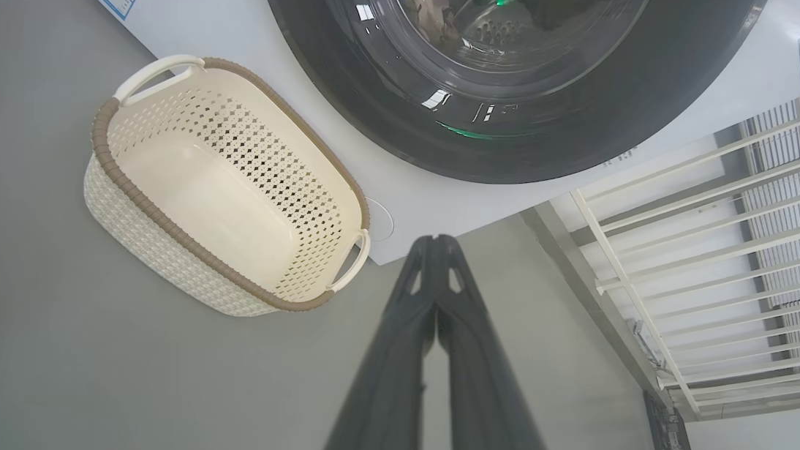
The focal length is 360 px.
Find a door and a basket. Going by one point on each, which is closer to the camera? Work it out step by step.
Door: pixel (386, 94), depth ≈ 39.0 cm
Basket: pixel (219, 190), depth ≈ 48.6 cm
Depths: 39.0 < 48.6
Closer: door
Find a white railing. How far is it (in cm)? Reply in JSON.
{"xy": [708, 255], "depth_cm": 153.9}
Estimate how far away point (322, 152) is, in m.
0.49
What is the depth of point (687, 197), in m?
1.47
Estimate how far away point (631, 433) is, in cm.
152.0
